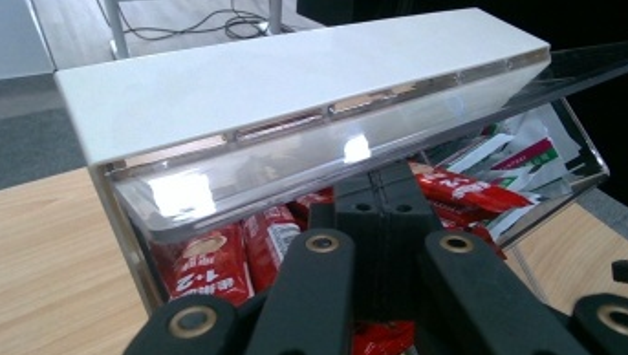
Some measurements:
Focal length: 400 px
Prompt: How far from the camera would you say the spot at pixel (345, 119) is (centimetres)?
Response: The spot at pixel (345, 119) sits about 16.9 centimetres away.

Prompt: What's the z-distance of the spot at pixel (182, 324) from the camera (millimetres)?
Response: Somewhere near 61 millimetres.

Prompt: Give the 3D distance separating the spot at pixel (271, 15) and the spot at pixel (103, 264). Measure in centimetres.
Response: Roughly 195.7 centimetres in a straight line.

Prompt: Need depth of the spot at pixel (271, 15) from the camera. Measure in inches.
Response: The depth is 83.1 inches.

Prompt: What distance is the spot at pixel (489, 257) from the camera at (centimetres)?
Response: Roughly 7.0 centimetres from the viewpoint.

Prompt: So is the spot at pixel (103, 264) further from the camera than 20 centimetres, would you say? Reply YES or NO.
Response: YES

